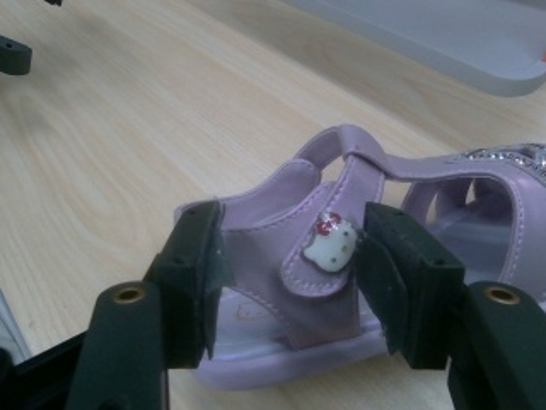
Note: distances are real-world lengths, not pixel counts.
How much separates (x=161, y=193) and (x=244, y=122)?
0.229 ft

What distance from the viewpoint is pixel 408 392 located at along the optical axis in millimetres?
142

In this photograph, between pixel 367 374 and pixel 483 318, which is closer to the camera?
pixel 483 318

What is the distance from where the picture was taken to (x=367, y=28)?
0.889 ft

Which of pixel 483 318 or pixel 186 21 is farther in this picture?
pixel 186 21

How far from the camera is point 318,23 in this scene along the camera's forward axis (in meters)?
0.289

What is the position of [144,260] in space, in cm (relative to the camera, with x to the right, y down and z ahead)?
(-6.5, 2.8, 18.4)

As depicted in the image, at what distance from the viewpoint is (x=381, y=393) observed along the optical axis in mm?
142

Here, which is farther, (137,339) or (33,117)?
(33,117)

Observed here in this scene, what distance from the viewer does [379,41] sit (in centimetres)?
26.8

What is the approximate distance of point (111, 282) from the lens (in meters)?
0.178

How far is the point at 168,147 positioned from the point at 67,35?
0.184 metres

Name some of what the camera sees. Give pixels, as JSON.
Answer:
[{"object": "small cat-face badge", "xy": [330, 241]}, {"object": "lilac sandal", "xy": [441, 231]}]

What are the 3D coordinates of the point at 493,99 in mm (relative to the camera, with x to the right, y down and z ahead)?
(133, -63, 228)

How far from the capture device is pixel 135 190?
0.687 feet

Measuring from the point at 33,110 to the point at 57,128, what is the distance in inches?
1.36

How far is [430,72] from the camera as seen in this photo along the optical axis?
247mm

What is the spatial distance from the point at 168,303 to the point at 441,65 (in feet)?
0.797
